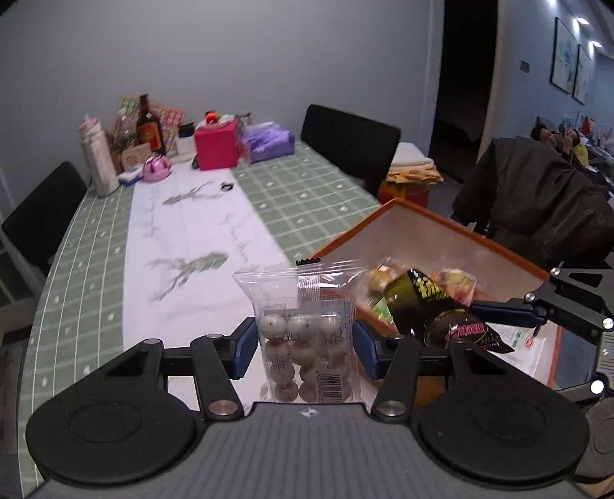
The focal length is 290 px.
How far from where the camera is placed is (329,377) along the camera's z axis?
0.13 metres

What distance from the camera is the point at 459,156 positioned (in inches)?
107.60

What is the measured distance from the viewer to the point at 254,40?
31.89 inches

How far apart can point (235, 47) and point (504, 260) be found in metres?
1.04

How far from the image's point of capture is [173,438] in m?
0.05

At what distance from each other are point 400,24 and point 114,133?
4.239 feet

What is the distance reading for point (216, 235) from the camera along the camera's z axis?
53.0 cm

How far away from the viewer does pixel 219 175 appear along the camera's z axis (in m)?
0.74

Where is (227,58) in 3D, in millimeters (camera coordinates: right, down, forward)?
(-290, -708, 818)

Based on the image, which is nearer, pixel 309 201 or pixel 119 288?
pixel 119 288

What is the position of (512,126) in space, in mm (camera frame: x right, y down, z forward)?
(1682, -1076, 1732)

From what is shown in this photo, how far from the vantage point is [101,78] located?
64.6 centimetres

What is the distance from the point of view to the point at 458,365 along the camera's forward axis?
0.242 feet

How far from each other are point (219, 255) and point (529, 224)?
728 millimetres

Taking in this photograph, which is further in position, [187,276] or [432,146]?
[432,146]

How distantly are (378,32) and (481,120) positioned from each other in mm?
1729

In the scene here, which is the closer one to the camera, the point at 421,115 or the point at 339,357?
the point at 339,357

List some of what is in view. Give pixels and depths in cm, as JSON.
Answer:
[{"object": "orange box", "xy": [422, 230], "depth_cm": 40.3}, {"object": "purple pack", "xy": [267, 140], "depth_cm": 78.1}, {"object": "pink box", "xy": [217, 148], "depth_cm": 73.2}, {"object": "white runner", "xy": [192, 246], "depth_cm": 50.8}, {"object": "jacket-draped chair", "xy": [537, 200], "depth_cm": 54.3}]
